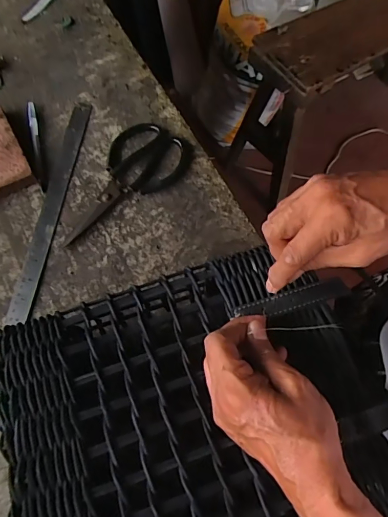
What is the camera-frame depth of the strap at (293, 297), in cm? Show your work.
Edge pixels: (236, 317), (345, 284)
Actual size parallel to the image plane ≈ 9.8 cm
Size in the image = sqrt((345 - 236)^2 + (317 - 284)^2) = 114 px
Focal length ≈ 400 px
Distance from the camera = focal length * actual size / size in the image = 400 * 9.8 / 114 = 34.4 cm
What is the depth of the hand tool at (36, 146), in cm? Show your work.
Edge pixels: (30, 101), (43, 191)
Actual size parallel to the image plane ≈ 12.7 cm
Size in the image = sqrt((43 - 30)^2 + (191 - 101)^2) = 91 px
Distance from the camera = focal length * actual size / size in the image = 400 * 12.7 / 91 = 55.8 cm
